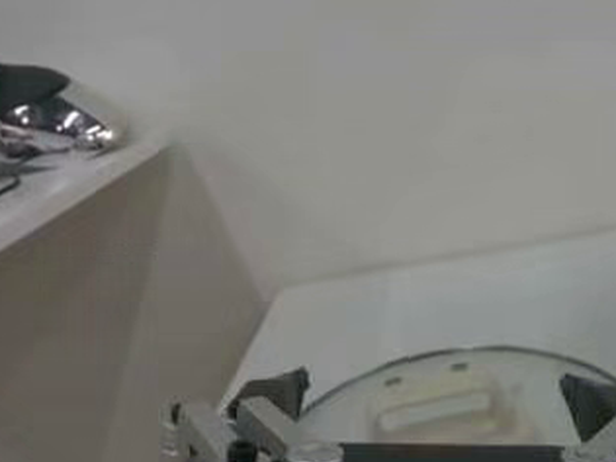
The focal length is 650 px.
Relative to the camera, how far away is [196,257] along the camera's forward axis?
0.794 metres

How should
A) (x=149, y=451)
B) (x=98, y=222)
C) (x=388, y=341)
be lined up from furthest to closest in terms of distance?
(x=149, y=451), (x=98, y=222), (x=388, y=341)

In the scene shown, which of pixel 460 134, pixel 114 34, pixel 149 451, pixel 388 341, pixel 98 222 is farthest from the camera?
pixel 149 451

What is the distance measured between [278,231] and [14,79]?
0.307 m

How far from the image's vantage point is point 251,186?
0.747 metres

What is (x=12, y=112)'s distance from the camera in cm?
68.8

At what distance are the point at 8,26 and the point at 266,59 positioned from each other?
0.931ft

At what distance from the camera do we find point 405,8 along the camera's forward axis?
64.2 centimetres

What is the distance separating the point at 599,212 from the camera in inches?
26.18

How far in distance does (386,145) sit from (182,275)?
295mm

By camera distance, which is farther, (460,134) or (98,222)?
(98,222)

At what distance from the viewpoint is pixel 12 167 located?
2.253ft

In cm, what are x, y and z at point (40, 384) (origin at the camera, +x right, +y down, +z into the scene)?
(-34.6, 20.1, 91.1)

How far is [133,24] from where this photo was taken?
0.713m

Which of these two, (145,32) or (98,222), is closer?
(145,32)

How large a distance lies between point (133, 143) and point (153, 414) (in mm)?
377

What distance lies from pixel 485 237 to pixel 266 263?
0.845ft

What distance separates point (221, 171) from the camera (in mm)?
749

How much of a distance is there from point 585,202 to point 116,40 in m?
0.535

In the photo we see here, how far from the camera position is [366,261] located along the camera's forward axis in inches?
29.33

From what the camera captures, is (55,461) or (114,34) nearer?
(114,34)

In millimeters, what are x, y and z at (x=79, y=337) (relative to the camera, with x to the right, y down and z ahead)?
(-284, 135, 870)

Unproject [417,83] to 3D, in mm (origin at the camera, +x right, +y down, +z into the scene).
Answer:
(116, -155, 665)
